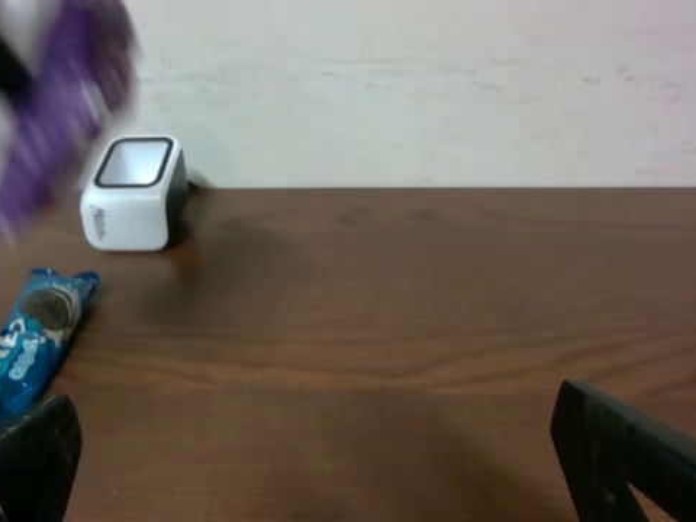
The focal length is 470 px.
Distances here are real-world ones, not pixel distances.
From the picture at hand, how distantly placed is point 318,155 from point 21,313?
37.2 cm

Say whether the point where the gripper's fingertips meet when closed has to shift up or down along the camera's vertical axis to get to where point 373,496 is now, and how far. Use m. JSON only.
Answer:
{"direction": "down", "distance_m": 0.092}

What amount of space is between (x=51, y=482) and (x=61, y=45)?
193mm

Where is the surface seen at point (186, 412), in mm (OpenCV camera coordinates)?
(-105, 98, 296)

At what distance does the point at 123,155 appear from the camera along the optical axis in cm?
48.1

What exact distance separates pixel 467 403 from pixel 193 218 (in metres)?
0.367

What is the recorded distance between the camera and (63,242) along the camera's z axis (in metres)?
0.479

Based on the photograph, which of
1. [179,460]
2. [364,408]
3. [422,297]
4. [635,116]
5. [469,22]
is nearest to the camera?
[179,460]

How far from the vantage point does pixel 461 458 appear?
276mm

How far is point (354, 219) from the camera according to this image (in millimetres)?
533

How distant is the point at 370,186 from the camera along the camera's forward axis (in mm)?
608

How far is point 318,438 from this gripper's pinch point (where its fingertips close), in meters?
0.203

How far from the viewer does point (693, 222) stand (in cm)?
53.6

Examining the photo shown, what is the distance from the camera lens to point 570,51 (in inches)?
20.94

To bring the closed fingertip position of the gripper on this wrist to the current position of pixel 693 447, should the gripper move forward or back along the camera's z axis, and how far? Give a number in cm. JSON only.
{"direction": "back", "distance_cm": 2.2}

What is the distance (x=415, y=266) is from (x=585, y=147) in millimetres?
298

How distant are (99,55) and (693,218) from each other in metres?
0.599

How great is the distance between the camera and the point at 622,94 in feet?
1.832

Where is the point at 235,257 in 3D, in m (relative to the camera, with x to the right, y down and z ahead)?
(-0.112, -0.004, 0.458)

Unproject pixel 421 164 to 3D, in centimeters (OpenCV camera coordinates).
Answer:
(8.9, -12.0, 59.4)

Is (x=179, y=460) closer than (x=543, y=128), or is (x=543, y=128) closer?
(x=179, y=460)

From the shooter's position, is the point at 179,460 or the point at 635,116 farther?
the point at 635,116

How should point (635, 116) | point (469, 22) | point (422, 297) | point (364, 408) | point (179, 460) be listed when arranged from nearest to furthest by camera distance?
point (179, 460)
point (364, 408)
point (422, 297)
point (469, 22)
point (635, 116)

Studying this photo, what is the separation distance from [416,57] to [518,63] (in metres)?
0.112

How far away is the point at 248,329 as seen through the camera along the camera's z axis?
0.368 meters

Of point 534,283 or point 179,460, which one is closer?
point 179,460

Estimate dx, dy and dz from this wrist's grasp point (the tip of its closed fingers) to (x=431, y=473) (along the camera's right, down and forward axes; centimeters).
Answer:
(5.5, 8.4, 17.3)
